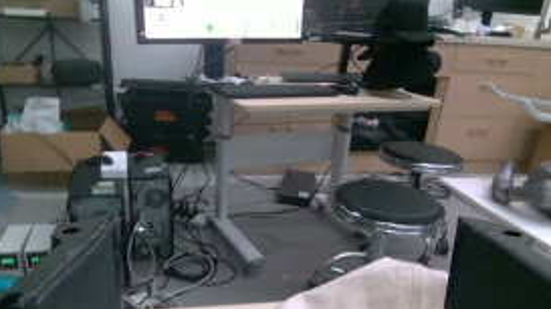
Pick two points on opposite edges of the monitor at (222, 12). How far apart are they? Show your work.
True size ≈ 59.3 cm
Endpoints: (136, 12), (301, 12)
Size in the image = 301 − 136 = 165 px
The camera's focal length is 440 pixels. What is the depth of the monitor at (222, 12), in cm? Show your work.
Depth = focal length × true size / size in the image = 440 × 59.3 / 165 = 158.1 cm
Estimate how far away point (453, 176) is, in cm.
277.9
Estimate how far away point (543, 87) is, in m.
2.689
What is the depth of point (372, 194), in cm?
130.5
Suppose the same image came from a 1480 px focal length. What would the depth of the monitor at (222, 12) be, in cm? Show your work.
Depth = focal length × true size / size in the image = 1480 × 59.3 / 165 = 531.9 cm
